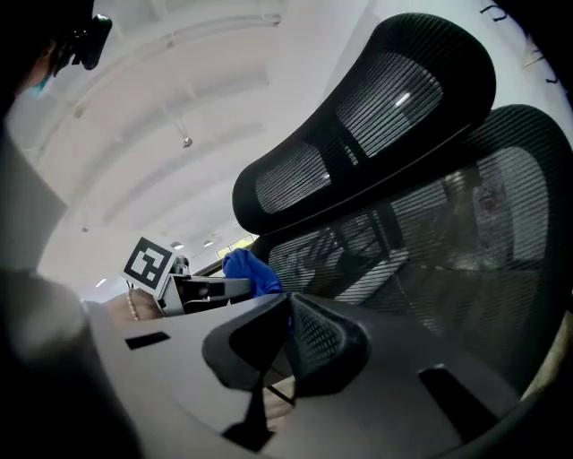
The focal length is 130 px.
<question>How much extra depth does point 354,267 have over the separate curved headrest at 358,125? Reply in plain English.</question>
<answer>From the viewpoint, point 354,267 is farther than the separate curved headrest at 358,125 by approximately 3.9 centimetres.</answer>
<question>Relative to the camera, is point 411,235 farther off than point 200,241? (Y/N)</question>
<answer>N.</answer>
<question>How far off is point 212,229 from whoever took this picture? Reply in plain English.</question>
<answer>The distance from the camera to point 212,229 comes out to 637.1 centimetres.</answer>
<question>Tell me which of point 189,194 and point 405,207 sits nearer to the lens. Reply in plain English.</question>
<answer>Between point 405,207 and point 189,194, the nearer to the camera turns out to be point 405,207.</answer>
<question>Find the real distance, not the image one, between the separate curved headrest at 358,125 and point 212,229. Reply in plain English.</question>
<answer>The 3D distance between the separate curved headrest at 358,125 and point 212,229 comes to 744.2 centimetres.</answer>
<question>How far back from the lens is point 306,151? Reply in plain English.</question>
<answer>By my estimate, point 306,151 is 17.7 centimetres from the camera.</answer>
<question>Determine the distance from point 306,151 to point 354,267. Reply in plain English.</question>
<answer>The straight-line distance between point 306,151 and point 354,267 is 17.1 centimetres.</answer>
